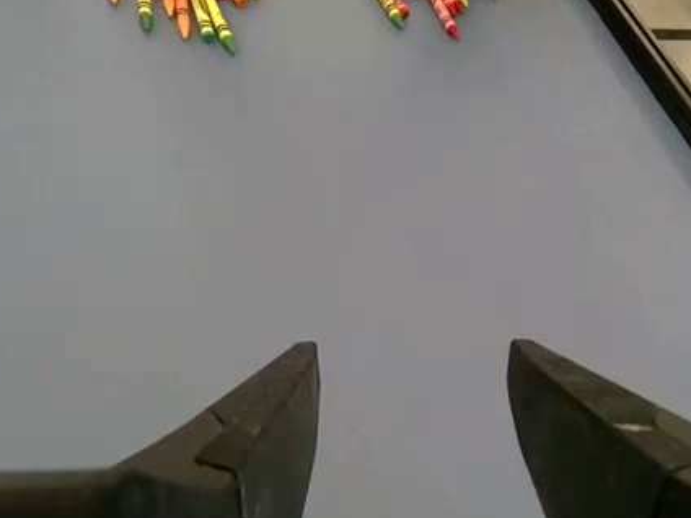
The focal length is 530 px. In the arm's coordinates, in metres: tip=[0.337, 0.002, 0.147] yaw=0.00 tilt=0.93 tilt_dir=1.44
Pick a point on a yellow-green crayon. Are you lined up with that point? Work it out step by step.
Yellow-green crayon: pixel (225, 35)
Going straight down, the gripper lands at: (325, 504)
Error right in the picture ≈ -0.085 m
Error up in the picture ≈ 0.299 m
Picture right, in the arm's axes = (cos(yaw), sin(yaw)) = (cos(0.00), sin(0.00)) = (1.000, 0.000)
Picture up, in the arm's axes = (-sin(yaw), cos(yaw)) = (0.000, 1.000)
Move = error right × picture right + error up × picture up = -0.085 × (1.000, 0.000) + 0.299 × (0.000, 1.000) = (-0.085, 0.299) m
Goal = tip + move = (0.337, 0.002) + (-0.085, 0.299) = (0.252, 0.301) m
Distance to move = √((-0.085)² + 0.299²) = 0.311 m
Lined up (within 0.02 m)? 0.311 ≥ 0.02, so no
